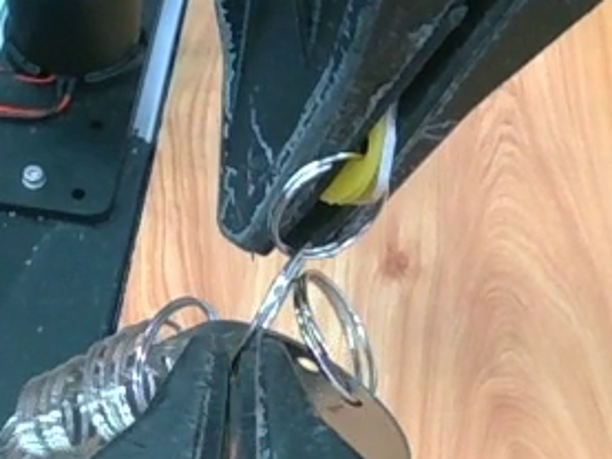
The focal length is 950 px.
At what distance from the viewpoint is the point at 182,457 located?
9.5 cm

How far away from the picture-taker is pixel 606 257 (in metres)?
0.447

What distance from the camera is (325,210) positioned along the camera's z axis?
0.454ft

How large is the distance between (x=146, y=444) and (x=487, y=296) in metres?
0.342

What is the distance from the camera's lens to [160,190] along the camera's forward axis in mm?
433

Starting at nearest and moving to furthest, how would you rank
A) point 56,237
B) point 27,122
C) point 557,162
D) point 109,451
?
point 109,451, point 56,237, point 27,122, point 557,162

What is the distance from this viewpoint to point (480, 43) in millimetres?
115

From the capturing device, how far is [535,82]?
503mm

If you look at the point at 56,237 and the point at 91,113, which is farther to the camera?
the point at 91,113

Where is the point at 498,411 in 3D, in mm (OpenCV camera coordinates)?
(78, 75, 396)

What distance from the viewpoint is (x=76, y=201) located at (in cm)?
41.2

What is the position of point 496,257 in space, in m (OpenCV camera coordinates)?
(0.085, 0.013, 0.438)

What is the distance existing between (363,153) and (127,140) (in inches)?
12.69

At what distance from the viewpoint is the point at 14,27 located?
16.84 inches

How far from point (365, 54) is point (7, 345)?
0.989 ft

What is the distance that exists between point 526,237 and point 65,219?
0.211m

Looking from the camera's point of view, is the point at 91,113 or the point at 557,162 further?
the point at 557,162
